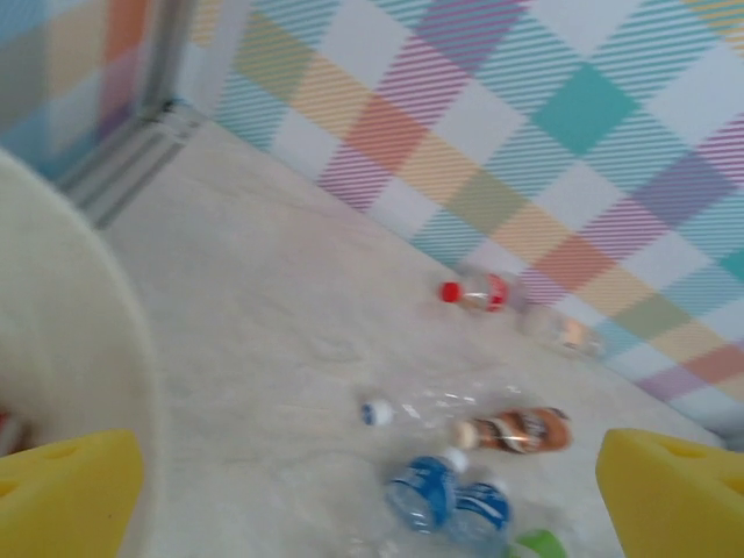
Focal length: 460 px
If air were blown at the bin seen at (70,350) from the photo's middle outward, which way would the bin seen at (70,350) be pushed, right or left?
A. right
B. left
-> B. left
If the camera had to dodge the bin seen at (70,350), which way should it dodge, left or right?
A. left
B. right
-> B. right
